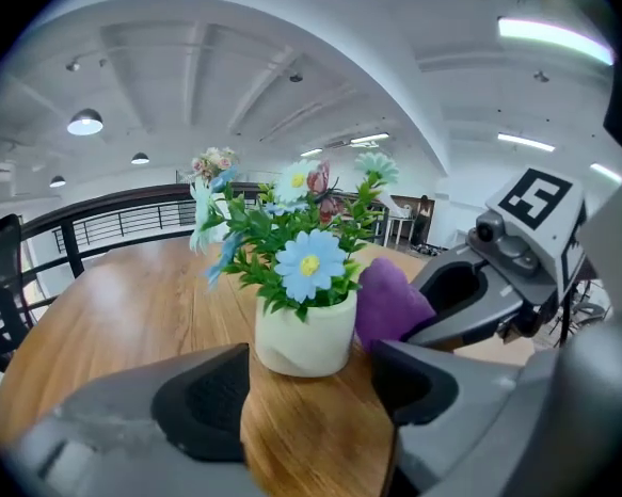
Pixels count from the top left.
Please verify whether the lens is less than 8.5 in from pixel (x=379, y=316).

yes

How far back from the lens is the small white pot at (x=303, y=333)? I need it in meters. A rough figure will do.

0.11

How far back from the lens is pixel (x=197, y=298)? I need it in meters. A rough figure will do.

0.22

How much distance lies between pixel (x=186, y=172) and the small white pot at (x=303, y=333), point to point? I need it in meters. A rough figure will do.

0.59

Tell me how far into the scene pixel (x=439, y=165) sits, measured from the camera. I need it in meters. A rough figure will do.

2.83

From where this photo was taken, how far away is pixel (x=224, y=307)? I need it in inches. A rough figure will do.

8

